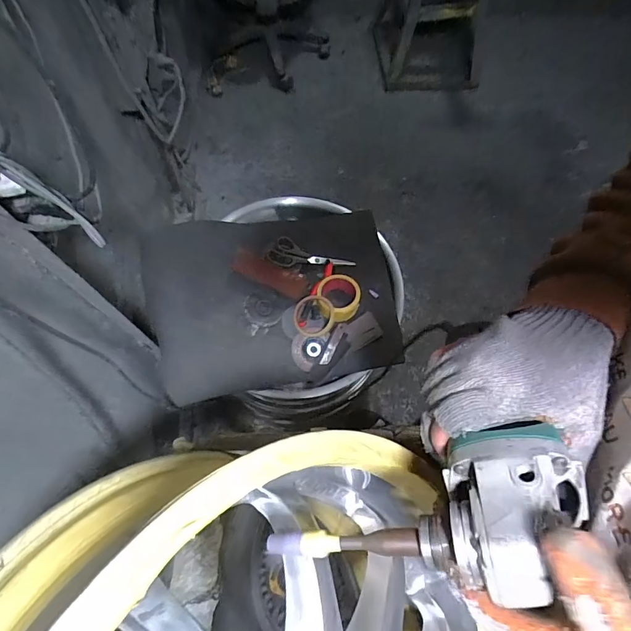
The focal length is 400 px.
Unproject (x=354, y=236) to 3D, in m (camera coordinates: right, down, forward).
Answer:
(0.086, -0.177, 0.886)

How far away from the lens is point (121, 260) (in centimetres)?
86.8

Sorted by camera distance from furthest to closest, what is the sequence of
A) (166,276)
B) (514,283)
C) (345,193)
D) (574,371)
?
(345,193), (514,283), (166,276), (574,371)

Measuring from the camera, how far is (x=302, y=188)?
1352 millimetres

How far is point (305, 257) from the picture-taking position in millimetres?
865

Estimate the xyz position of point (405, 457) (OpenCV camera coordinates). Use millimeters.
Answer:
(77, 122, 341)

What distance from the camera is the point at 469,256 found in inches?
50.73

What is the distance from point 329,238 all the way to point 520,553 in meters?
0.75

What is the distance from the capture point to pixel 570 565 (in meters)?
0.17

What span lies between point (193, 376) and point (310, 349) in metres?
0.23

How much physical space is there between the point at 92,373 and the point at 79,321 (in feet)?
0.33

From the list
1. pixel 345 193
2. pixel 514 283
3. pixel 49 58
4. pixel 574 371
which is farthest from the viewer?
pixel 345 193

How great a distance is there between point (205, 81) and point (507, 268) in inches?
46.28

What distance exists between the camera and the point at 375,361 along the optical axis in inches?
31.39

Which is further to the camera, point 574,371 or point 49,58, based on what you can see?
point 49,58

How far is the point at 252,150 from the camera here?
1.38 m

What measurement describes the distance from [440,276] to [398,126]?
1.694 ft

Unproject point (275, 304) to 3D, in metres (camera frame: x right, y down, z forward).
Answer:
(-0.085, -0.024, 0.843)

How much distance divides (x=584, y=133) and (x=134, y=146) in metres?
1.49

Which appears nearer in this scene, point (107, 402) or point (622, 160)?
point (107, 402)

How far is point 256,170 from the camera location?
132.3cm

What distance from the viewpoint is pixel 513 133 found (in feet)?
4.60

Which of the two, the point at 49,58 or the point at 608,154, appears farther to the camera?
the point at 608,154
